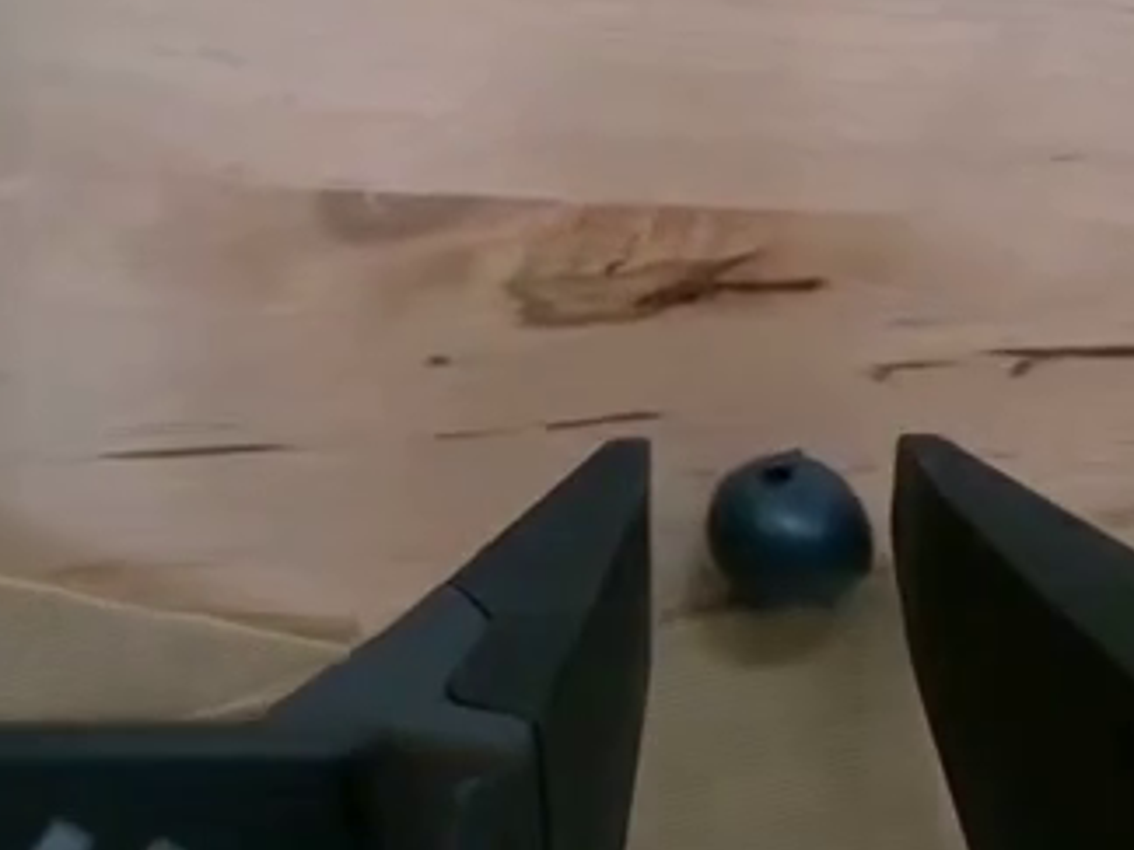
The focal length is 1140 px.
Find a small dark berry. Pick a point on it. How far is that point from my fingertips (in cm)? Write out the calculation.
Where the fingertips would meet: at (792, 483), depth ~ 10.9 cm
Small dark berry: at (785, 529), depth ~ 10.7 cm
Ahead = object depth - fingertip depth = 10.7 - 10.9 = -0.2 cm
Right of the fingertips ~ -0.1 cm
Down from the fingertips ~ 0.4 cm
Distance = sqrt(ahead**2 + right**2 + down**2) = sqrt((-0.2)**2 + (-0.1)**2 + 0.4**2) = 0.5 cm
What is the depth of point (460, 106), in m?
0.11
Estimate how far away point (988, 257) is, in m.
0.11
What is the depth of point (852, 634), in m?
0.11
